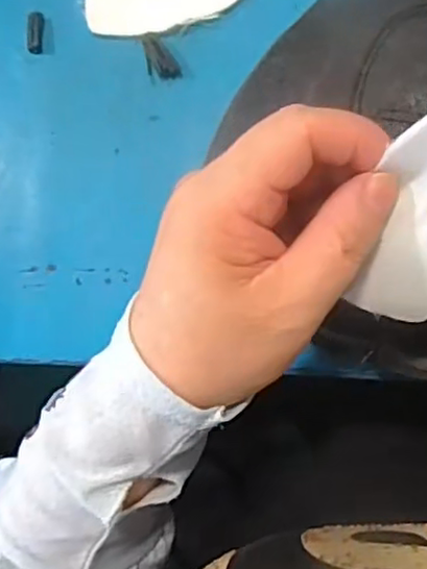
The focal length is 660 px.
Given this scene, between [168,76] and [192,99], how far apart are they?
1.7 centimetres

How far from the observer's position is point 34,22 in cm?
37.3

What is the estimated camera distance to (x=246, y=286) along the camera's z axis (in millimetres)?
204

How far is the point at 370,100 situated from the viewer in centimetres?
29.4

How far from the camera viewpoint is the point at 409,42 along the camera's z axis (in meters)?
0.296

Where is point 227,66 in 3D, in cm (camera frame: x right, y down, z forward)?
(0.8, -12.1, 35.7)

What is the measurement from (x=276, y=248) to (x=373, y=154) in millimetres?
44

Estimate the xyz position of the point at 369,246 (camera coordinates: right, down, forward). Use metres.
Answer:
(0.051, -0.013, 0.210)

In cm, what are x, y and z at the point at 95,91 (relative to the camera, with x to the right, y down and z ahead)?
(-6.3, -10.7, 36.9)

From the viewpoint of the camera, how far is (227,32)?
1.164 ft

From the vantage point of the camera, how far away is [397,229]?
22.3 cm

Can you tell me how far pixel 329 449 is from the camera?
43.9 centimetres

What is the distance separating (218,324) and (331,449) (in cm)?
26.4

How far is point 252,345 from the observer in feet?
0.685

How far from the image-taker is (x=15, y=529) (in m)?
0.266
